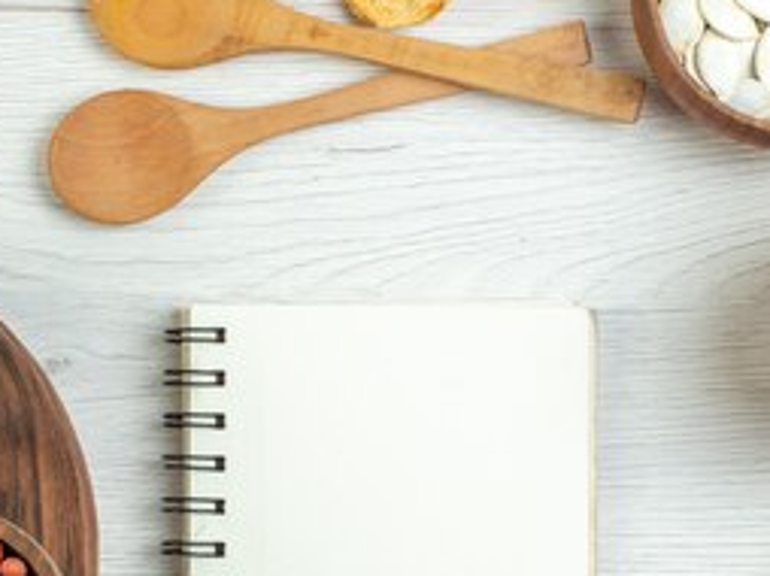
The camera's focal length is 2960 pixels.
max dimension of the second wooden spoon at <201, 137> ... 0.17 m.
spatial distance the wooden spoon at <247, 19> to the second wooden spoon at <201, 137> ... 0.04 m.
